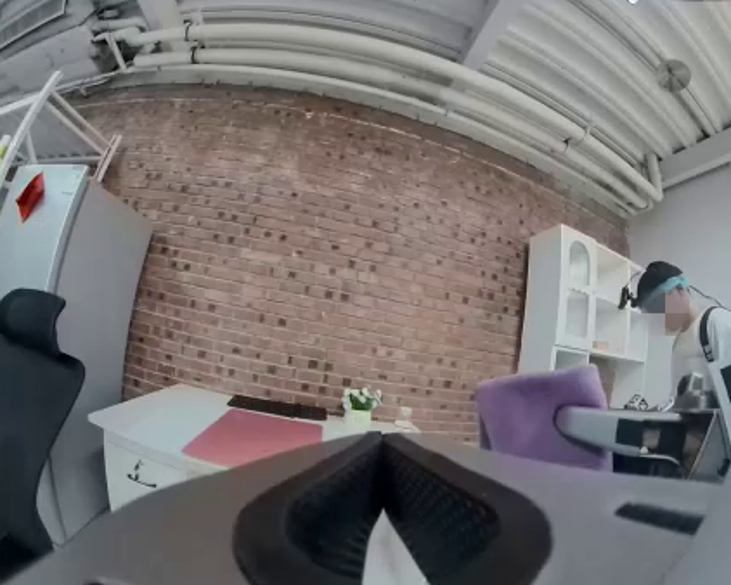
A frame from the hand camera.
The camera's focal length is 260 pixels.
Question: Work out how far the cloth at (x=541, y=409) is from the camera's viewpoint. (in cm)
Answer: Depth: 19.7 centimetres.

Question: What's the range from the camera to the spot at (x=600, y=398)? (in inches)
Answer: I'd estimate 6.6 inches.

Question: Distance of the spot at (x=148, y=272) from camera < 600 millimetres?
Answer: no

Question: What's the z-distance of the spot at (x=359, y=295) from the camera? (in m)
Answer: 1.309 metres, roughly.

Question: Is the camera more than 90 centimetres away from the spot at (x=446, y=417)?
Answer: yes

